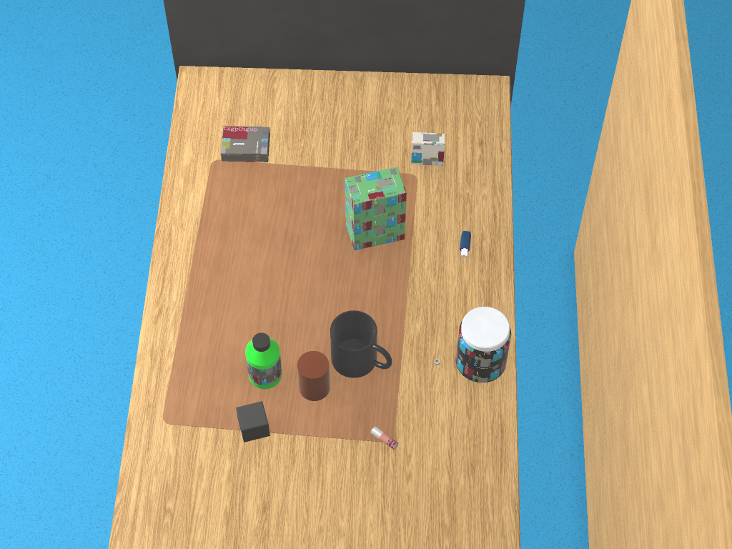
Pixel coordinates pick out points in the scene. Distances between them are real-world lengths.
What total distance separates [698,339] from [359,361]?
2.111ft

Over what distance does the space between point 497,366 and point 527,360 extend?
2.750ft

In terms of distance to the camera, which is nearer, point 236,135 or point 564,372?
point 236,135

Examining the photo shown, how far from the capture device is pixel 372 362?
96.07 inches

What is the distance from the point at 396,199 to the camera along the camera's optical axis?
8.194 ft

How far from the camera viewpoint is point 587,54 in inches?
147.34

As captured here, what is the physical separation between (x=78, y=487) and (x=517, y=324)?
1.07 metres

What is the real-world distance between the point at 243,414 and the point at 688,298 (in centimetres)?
77.6

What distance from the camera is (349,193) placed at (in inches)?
98.45

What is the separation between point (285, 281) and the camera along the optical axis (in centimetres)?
256.4

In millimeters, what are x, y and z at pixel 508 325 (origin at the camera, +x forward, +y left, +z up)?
(2371, -243, -87)

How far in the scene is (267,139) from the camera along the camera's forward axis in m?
2.71

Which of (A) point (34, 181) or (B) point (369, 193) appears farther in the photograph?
(A) point (34, 181)

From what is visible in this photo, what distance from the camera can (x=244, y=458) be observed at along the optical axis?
2370mm

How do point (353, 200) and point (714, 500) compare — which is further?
point (353, 200)

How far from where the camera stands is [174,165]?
8.891 feet

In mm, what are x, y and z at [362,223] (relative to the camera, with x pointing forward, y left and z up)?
(2533, 6, 93)
